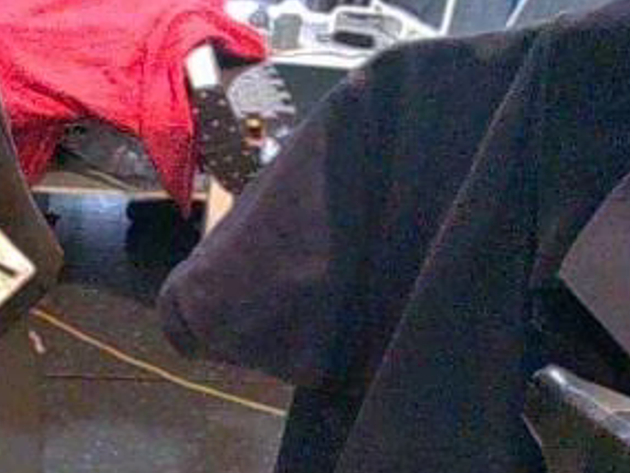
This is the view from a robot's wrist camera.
Of the point at <306, 186> and the point at <467, 162>, the one farther from the camera is the point at <306, 186>.
When the point at <140, 20> and the point at <593, 226> are compared by distance to the camera, the closer is the point at <593, 226>.
The straight-line distance between the point at <467, 162> and the point at <560, 151> is 2.2 inches.
Out of the point at <560, 151> and the point at <202, 93>, closest to the camera is the point at <560, 151>.
The point at <538, 186> sits 15.8 inches from the camera.
